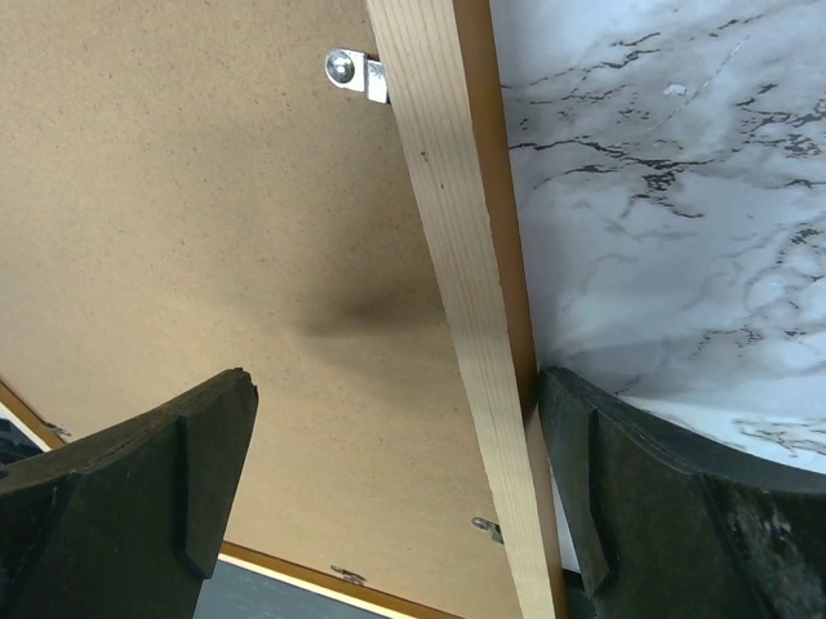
What is the current distance between the fingertips and the brown backing board at 211,216? Answer in cm.
8
Fingertips to the small metal clip at 354,71, what's the distance? Answer in cm.
8
